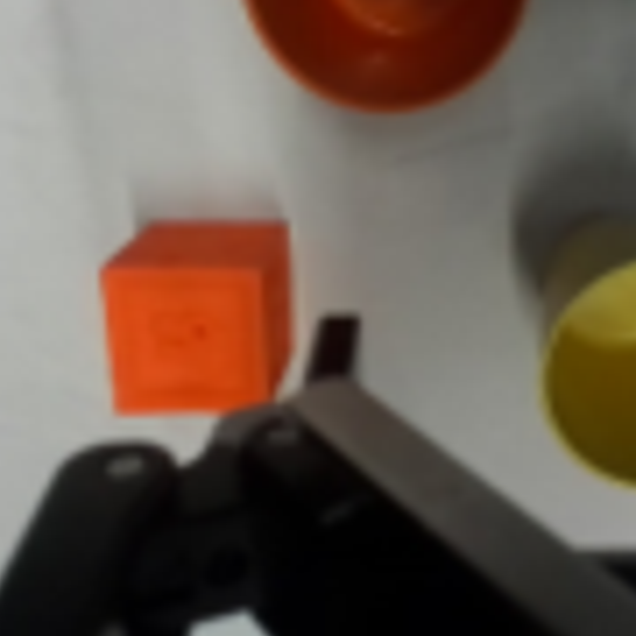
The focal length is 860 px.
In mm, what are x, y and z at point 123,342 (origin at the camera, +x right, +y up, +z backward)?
(-66, -8, -310)

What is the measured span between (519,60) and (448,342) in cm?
11.7

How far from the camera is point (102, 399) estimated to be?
1.249 feet

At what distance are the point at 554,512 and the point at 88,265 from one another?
8.74 inches

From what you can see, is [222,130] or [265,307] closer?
[265,307]

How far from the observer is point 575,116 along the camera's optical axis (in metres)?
0.307

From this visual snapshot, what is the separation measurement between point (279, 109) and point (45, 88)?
8.9 centimetres

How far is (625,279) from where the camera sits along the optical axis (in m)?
0.324

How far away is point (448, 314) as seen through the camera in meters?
0.344

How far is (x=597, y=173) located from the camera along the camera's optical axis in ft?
1.029

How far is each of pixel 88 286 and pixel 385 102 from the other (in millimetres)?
169

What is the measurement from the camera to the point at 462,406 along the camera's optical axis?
0.359 metres

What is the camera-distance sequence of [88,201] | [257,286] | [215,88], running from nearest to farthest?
[257,286] < [215,88] < [88,201]

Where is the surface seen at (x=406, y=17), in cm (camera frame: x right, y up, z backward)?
(3.2, 10.9, -30.0)

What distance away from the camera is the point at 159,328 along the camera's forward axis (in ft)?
1.007

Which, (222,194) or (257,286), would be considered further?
(222,194)

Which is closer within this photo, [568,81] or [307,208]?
[568,81]

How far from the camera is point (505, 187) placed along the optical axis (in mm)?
321

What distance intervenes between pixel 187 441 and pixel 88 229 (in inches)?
3.95

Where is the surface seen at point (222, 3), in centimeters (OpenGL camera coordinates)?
(-3.5, 11.6, -31.0)

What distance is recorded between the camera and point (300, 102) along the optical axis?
320mm

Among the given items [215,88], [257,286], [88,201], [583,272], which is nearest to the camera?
[583,272]

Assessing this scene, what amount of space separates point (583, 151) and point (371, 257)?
9.3 centimetres
